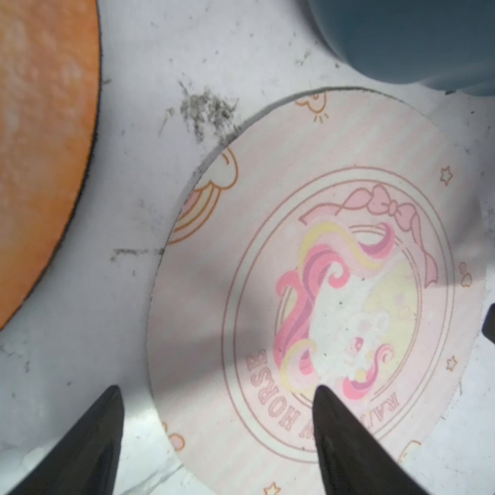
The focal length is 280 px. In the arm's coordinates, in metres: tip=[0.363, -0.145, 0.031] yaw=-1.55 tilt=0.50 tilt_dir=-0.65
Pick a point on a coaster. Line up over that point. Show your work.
Coaster: at (320, 277)
Where the gripper would land: (213, 381)
Offset right in the picture ≈ 0.047 m
Offset up in the picture ≈ 0.036 m
Picture right, in the arm's axes = (cos(yaw), sin(yaw)) = (cos(-1.55), sin(-1.55)) = (0.021, -1.000)
Picture up, in the arm's axes = (-sin(yaw), cos(yaw)) = (1.000, 0.021)
Move = offset right * picture right + offset up * picture up = 0.047 * (0.021, -1.000) + 0.036 * (1.000, 0.021) = (0.037, -0.046) m
Goal = tip + move = (0.363, -0.145) + (0.037, -0.046) = (0.400, -0.191) m
Distance to move = sqrt(0.037^2 + (-0.046)^2) = 0.059 m
Already lined up (within 0.02 m)? 0.059 >= 0.02, so no
